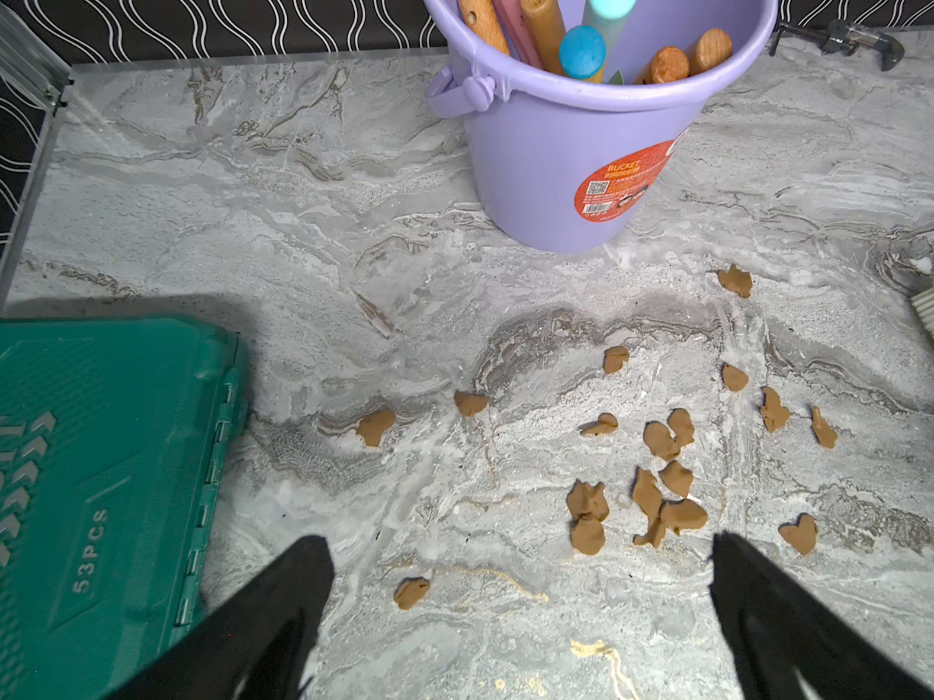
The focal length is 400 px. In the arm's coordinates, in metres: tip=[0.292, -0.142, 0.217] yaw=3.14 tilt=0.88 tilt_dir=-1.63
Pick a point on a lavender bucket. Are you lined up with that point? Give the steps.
Lavender bucket: at (557, 172)
Where the gripper would land if lowered vertically: (509, 535)
Offset right in the image ≈ 0.026 m
Offset up in the image ≈ 0.200 m
Image right, in the arm's axes = (cos(yaw), sin(yaw)) = (cos(3.14), sin(3.14)) = (-1.000, 0.002)
Image up, in the arm's axes = (-sin(yaw), cos(yaw)) = (-0.002, -1.000)
Move = offset right × image right + offset up × image up = 0.026 × (-1.000, 0.002) + 0.200 × (-0.002, -1.000) = (-0.026, -0.200) m
Goal = tip + move = (0.292, -0.142) + (-0.026, -0.200) = (0.266, -0.342) m
Distance to move = √((-0.026)² + (-0.200)²) = 0.202 m
Lined up (within 0.02 m)? 0.202 ≥ 0.02, so no
